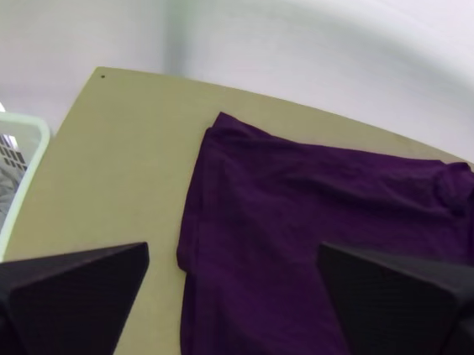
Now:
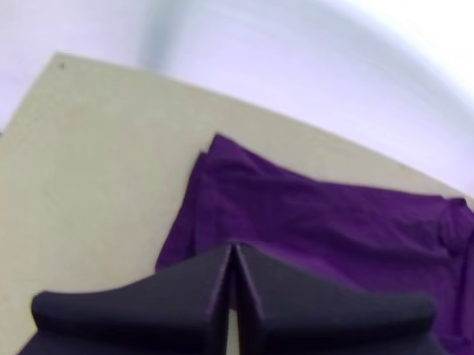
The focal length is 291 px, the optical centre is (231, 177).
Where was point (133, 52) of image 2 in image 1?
[157, 61]
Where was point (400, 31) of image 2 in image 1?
[372, 15]
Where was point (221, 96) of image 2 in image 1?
[226, 88]
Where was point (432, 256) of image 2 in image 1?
[429, 213]
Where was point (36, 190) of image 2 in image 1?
[86, 158]
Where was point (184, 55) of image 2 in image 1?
[198, 60]
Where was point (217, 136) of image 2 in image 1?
[220, 113]
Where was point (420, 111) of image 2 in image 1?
[413, 86]
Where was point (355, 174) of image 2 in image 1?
[346, 141]
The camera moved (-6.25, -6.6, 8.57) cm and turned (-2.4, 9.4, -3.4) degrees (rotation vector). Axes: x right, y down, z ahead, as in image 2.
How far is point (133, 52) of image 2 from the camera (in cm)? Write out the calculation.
In image 1: (157, 61)
Lens distortion: too large to triangulate
Depth ≈ 41.7 cm
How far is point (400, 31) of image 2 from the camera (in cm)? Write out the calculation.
In image 1: (372, 15)
Lens distortion: too large to triangulate
Depth ≈ 34.5 cm
